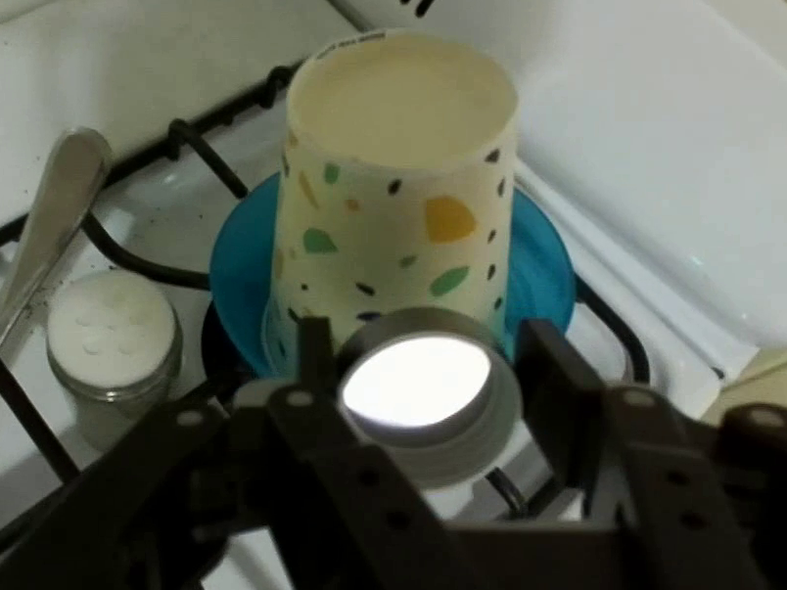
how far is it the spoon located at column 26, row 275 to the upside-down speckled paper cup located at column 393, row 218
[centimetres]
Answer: About 14 cm.
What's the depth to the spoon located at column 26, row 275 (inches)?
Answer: I'd say 10 in.
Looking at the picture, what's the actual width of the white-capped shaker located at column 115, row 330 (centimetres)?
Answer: Maybe 4 cm.
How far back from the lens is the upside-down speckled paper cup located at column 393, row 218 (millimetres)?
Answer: Roughly 178 mm.
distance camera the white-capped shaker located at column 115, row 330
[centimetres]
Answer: I'd say 22 cm.
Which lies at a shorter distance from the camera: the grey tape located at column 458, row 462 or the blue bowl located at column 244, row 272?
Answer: The grey tape sits closer.
